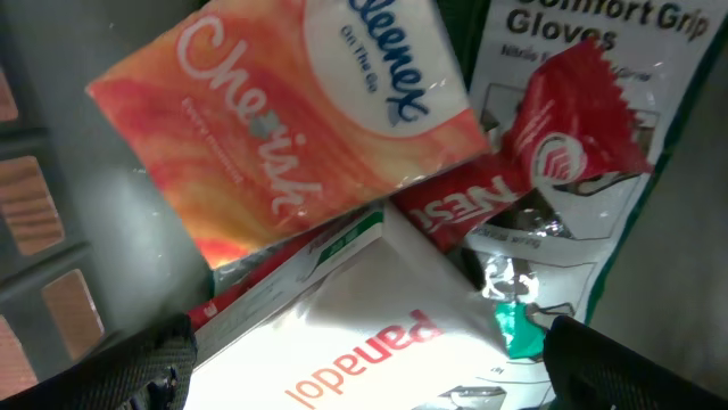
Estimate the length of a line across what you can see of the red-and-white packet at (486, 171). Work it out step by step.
Physical size ≈ 6.4 cm
Endpoints: (405, 212), (624, 102)
Size in the image = sqrt((624 - 405)^2 + (212 - 102)^2) = 245 px
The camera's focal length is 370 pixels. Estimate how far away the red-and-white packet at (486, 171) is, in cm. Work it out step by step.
Depth = focal length * physical size / size in the image = 370 * 6.4 / 245 = 9.7 cm
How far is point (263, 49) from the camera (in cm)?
7.4
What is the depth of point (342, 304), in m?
0.09
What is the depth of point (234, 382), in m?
0.10
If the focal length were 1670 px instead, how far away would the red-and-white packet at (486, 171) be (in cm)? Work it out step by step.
Depth = focal length * physical size / size in the image = 1670 * 6.4 / 245 = 43.6 cm
